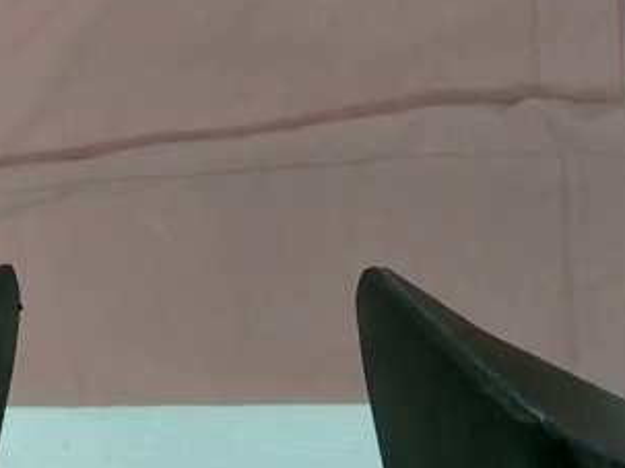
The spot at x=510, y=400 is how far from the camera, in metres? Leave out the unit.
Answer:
0.090
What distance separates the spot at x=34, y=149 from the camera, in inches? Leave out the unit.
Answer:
12.3
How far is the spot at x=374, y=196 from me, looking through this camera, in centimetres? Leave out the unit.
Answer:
30.5
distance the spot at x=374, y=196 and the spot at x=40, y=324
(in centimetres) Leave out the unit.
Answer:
15.0
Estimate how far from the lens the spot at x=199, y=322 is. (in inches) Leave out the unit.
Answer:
12.9
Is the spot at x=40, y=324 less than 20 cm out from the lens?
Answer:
Nope.
